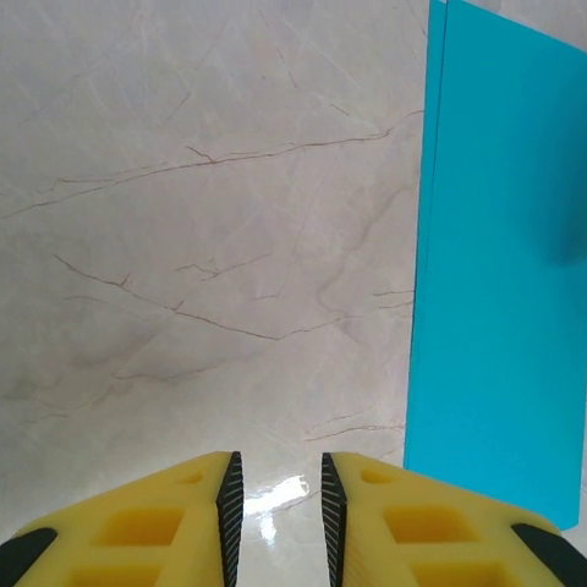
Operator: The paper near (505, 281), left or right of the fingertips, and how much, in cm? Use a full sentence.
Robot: The left/right displacement of the paper near (505, 281) relative to the tool tip is 8.4 cm right.
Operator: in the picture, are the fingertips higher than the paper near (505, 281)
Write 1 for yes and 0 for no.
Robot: 0.
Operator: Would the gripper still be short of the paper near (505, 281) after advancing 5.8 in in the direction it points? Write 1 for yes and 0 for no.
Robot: 0
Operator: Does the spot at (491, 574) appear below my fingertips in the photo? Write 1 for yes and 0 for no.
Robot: 1.
